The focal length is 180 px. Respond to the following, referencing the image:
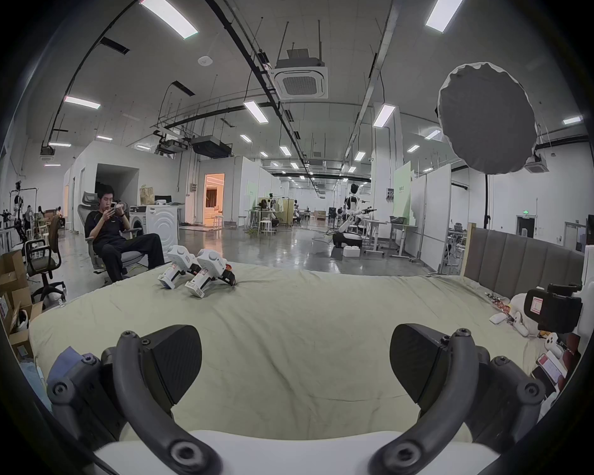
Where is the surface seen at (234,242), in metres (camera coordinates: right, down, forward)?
(-1.542, 0.120, 4.282)

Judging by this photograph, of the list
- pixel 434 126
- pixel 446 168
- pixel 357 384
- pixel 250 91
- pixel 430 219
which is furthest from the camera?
pixel 434 126

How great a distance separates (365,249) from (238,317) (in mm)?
3709

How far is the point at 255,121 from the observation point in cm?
585.9

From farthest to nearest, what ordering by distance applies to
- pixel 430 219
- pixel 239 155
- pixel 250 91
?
pixel 239 155 > pixel 250 91 > pixel 430 219

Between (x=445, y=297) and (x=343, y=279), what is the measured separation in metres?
0.55

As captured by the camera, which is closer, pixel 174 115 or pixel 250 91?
pixel 250 91

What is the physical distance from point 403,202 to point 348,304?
12.281 ft

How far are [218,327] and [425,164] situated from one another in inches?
322.25

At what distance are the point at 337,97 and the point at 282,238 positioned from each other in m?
5.01

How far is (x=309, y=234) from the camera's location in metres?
5.86

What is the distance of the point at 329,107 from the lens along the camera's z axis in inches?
208.16

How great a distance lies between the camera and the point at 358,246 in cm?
386.2

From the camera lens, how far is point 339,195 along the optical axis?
696.6 cm

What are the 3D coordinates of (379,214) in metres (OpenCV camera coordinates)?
(2.667, -0.734, 5.374)

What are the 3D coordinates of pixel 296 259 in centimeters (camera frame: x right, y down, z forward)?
(-1.4, 38.8, 314.8)

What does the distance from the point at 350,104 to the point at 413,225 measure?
4.74 m

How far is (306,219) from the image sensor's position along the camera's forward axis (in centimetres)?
707.0

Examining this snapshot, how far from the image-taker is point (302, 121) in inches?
243.96

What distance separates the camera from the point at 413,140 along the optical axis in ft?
17.47

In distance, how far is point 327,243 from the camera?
4.57m

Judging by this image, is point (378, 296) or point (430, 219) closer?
point (378, 296)

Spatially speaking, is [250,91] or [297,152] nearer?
[250,91]
